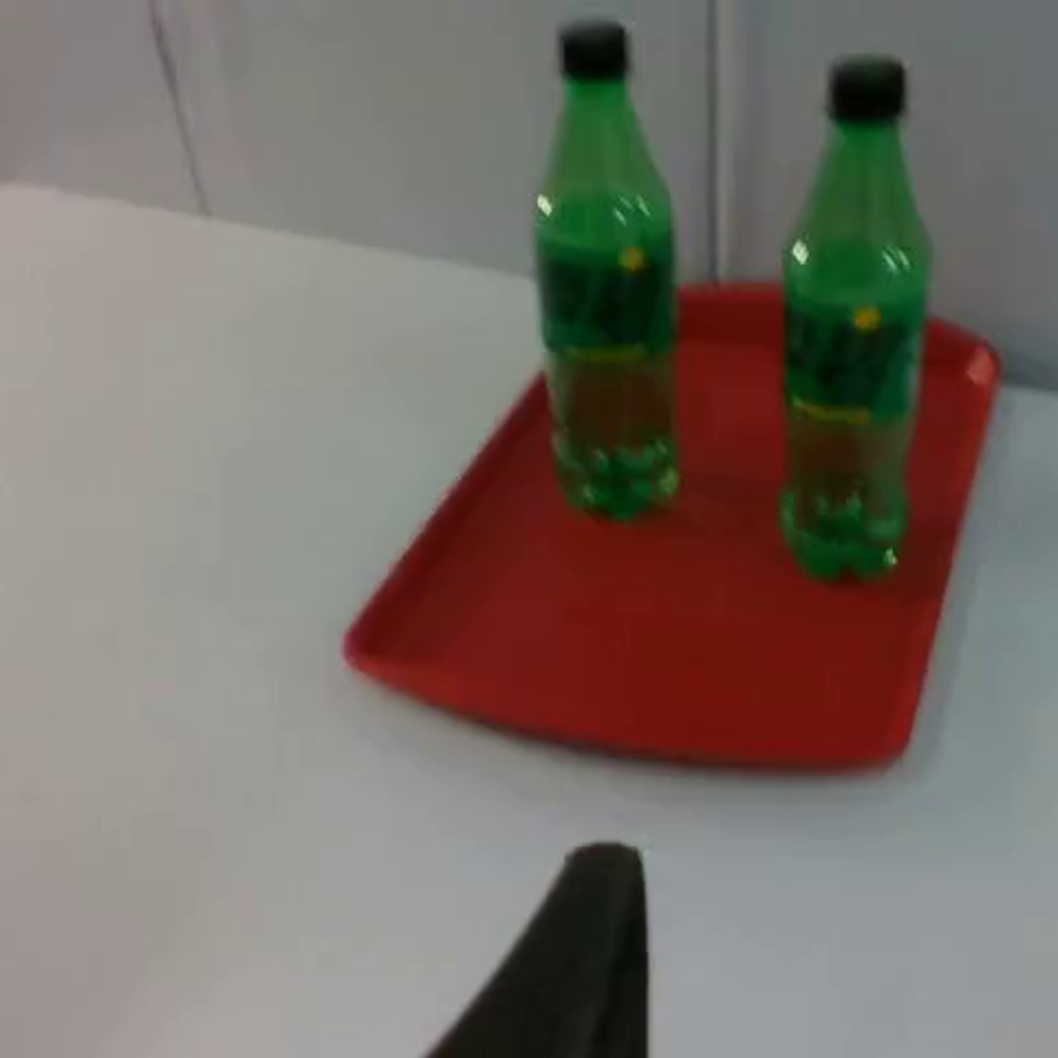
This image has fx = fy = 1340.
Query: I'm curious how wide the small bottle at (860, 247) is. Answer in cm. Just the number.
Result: 5.7
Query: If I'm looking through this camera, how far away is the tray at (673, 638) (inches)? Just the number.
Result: 24.1
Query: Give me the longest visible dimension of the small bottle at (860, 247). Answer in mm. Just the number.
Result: 233
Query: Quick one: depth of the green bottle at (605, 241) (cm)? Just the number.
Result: 58.6
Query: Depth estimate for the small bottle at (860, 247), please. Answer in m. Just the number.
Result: 0.535
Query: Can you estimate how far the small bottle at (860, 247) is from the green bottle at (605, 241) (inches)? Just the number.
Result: 4.6
